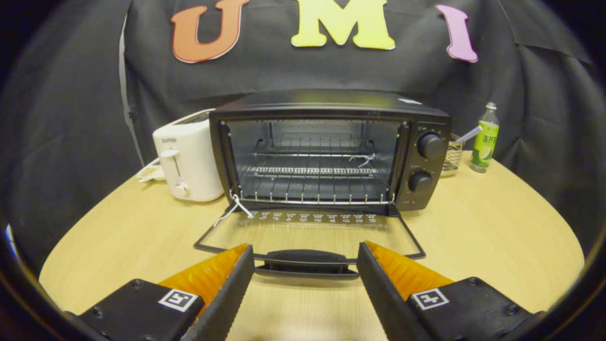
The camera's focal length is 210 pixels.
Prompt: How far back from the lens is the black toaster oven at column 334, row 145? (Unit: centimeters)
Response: The distance between the lens and the black toaster oven at column 334, row 145 is 46.7 centimeters.

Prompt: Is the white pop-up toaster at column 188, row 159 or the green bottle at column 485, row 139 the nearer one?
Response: Measured from the camera, the closer of the white pop-up toaster at column 188, row 159 and the green bottle at column 485, row 139 is the white pop-up toaster.

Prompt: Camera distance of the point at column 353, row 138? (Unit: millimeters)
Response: The distance between the lens and the point at column 353, row 138 is 469 millimeters.

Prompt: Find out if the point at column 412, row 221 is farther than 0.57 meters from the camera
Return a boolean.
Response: False

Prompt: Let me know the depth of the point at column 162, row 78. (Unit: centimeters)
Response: The distance between the lens and the point at column 162, row 78 is 55.6 centimeters.

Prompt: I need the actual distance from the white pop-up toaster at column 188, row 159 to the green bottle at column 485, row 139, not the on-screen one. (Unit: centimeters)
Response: distance from the white pop-up toaster at column 188, row 159 to the green bottle at column 485, row 139 is roughly 63.9 centimeters

